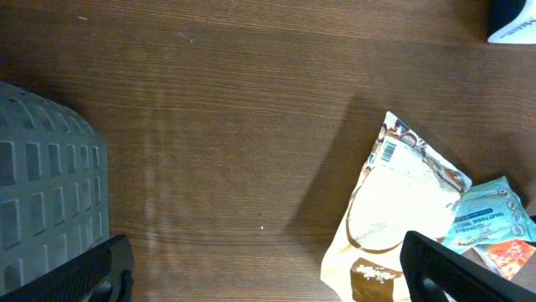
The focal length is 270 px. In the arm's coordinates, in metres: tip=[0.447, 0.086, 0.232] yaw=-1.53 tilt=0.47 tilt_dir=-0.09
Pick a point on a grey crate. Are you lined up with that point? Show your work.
Grey crate: at (53, 147)
Going straight down, the gripper lands at: (254, 179)
Error right in the image ≈ -0.162 m
Error up in the image ≈ 0.036 m
Image right, in the arm's axes = (cos(yaw), sin(yaw)) = (cos(-1.53), sin(-1.53)) = (0.041, -0.999)
Image up, in the arm's axes = (-sin(yaw), cos(yaw)) = (0.999, 0.041)
Move = error right · image right + error up · image up = -0.162 · (0.041, -0.999) + 0.036 · (0.999, 0.041) = (0.029, 0.163) m
Goal = tip + move = (0.447, 0.086) + (0.029, 0.163) = (0.476, 0.249) m
Length of the move = √(0.029² + 0.163²) = 0.166 m
Lined up (within 0.02 m)? 0.166 ≥ 0.02, so no
